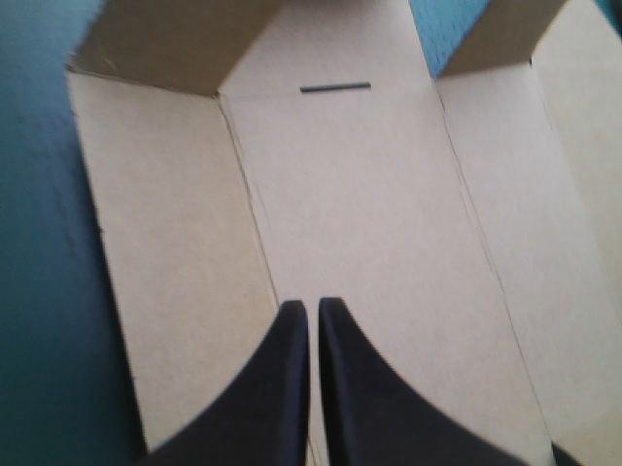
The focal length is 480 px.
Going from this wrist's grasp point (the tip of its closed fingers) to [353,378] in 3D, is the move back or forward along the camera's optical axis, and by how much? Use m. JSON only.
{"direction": "back", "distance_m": 0.040}

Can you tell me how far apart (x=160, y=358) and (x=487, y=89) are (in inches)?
12.95

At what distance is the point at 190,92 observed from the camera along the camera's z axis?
0.308 meters

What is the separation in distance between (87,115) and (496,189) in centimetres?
30.1

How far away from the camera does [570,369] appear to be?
372 millimetres

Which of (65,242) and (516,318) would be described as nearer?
(65,242)

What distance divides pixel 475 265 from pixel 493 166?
0.086 m

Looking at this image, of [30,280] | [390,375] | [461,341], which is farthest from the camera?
[461,341]

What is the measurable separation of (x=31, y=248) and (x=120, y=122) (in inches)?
3.39

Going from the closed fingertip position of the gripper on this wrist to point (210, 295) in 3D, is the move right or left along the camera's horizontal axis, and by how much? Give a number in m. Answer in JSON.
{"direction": "left", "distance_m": 0.059}

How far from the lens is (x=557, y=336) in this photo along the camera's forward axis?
375 mm

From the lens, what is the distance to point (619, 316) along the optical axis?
40.4 cm

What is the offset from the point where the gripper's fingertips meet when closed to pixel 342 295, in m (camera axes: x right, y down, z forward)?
(0.022, 0.026, 0.197)

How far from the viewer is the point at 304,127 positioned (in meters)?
0.335

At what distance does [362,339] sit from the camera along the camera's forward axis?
9.4cm

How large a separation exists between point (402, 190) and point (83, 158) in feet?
0.700

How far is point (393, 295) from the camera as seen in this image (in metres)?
0.331

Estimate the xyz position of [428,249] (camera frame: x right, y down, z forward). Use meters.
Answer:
(0.088, 0.030, 0.350)

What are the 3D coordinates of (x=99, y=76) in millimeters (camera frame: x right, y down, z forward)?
(-117, -75, 273)

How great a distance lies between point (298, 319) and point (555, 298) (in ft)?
1.140

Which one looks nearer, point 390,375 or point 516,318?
point 390,375

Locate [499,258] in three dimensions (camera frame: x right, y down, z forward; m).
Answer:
(0.148, 0.038, 0.372)

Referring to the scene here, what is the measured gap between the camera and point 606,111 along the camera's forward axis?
1.513 feet

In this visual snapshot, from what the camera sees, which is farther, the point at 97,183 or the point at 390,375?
the point at 97,183

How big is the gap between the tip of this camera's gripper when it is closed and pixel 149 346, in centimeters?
17.6

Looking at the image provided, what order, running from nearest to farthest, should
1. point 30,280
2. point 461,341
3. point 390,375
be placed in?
point 390,375 < point 30,280 < point 461,341

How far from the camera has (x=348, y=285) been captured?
0.321 metres
